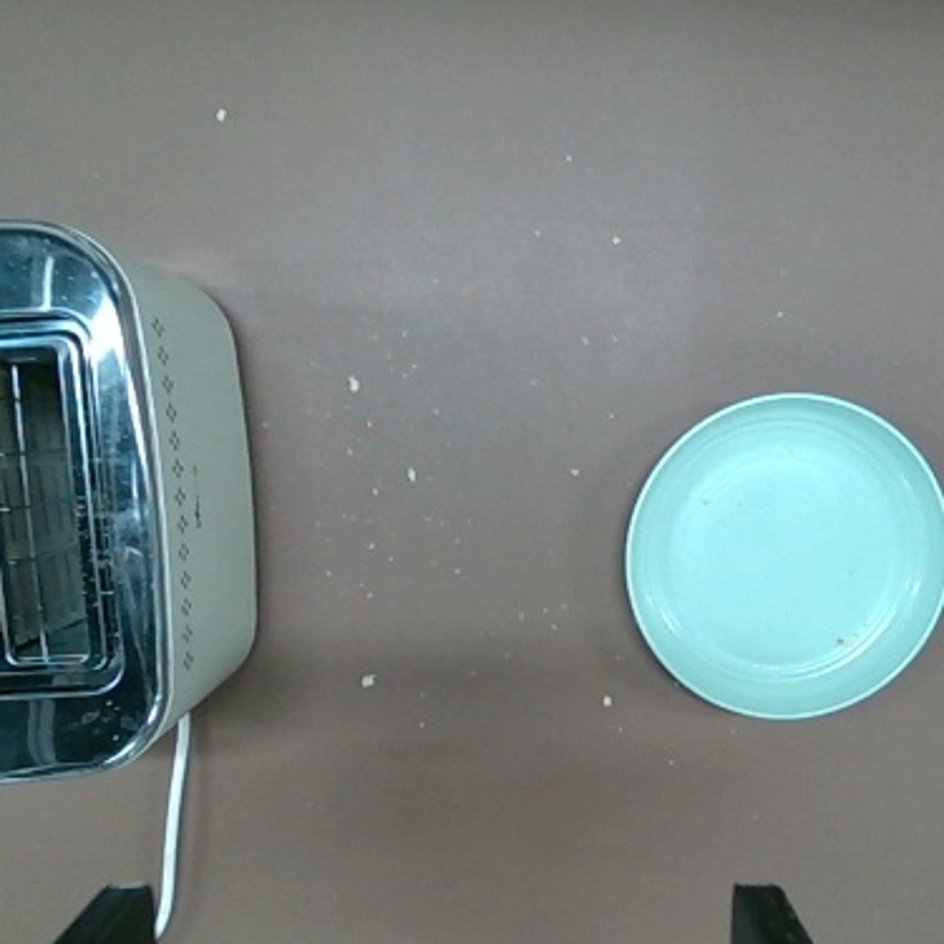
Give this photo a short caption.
Crumbs between toaster and plate
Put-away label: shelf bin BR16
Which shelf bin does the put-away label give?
The label gives shelf bin BR16.
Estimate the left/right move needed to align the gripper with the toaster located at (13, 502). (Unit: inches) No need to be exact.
9 to the left
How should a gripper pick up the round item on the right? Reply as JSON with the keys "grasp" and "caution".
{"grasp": "pinch the raised rim", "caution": "keep it level so the crumbs on it don't fall off"}
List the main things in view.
Toaster, white cord, plate, crumbs
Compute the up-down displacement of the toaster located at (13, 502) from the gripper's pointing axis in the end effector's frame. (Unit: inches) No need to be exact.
2 up
